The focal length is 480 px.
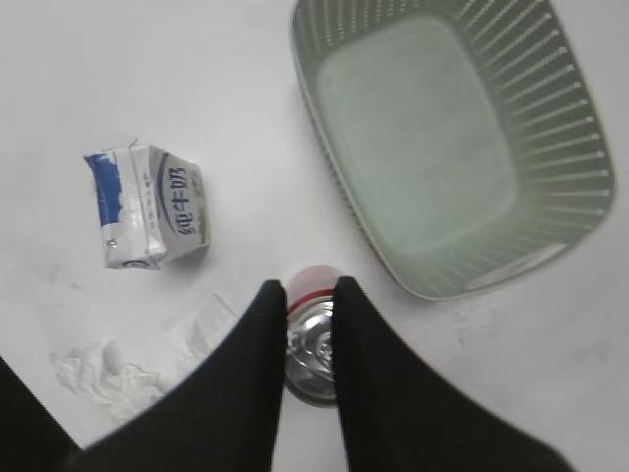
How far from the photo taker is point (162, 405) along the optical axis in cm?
7.1

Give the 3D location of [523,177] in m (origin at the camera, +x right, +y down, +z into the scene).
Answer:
(0.158, -0.031, 0.370)

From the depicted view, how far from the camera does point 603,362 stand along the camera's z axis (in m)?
0.378

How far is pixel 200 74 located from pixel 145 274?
0.521ft

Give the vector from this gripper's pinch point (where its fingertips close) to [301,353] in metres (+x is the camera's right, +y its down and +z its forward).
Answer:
(-0.006, 0.039, 0.110)

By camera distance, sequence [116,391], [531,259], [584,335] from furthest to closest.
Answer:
[584,335] > [116,391] > [531,259]

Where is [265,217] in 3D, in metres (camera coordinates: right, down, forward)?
(-0.039, 0.000, 0.371)

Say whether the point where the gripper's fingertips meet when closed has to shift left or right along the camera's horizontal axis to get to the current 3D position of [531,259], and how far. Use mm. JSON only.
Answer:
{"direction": "right", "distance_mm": 131}

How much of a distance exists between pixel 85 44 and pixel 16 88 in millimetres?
63

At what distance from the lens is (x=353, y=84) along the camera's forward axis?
14.57 inches

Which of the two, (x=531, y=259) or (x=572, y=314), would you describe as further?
(x=572, y=314)

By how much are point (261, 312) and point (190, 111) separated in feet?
0.985

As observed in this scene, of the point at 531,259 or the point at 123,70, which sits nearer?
the point at 531,259

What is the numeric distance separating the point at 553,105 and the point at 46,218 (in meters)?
0.373

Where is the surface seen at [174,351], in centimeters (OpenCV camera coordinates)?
(-10.8, 10.2, 37.0)

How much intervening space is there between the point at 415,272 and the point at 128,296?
0.217m

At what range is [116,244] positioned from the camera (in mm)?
263

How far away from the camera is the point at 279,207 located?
1.218ft

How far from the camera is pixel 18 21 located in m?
0.368

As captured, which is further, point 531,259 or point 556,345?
point 556,345

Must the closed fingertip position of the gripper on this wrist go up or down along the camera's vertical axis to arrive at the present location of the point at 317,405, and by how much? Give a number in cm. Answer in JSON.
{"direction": "down", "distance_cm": 6.6}

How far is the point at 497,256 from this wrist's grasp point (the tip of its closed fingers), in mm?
232

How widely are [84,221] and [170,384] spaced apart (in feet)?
0.463

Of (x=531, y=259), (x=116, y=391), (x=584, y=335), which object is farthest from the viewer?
(x=584, y=335)

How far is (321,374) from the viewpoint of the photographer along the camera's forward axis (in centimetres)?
23.2

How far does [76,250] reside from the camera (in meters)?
0.371

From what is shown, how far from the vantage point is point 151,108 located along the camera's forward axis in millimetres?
369
